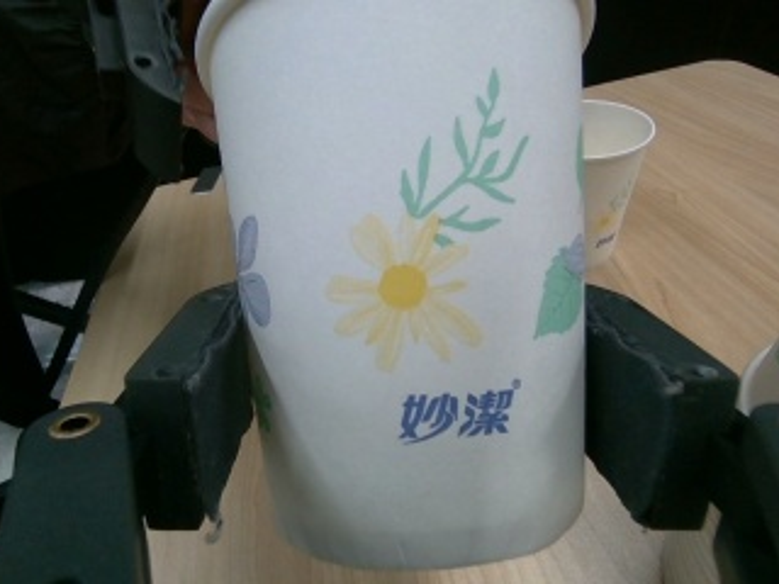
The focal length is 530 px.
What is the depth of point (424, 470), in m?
0.074
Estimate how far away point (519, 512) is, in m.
0.077
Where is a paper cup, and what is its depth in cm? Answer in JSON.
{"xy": [400, 103], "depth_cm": 6.6}
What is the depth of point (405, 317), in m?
0.071
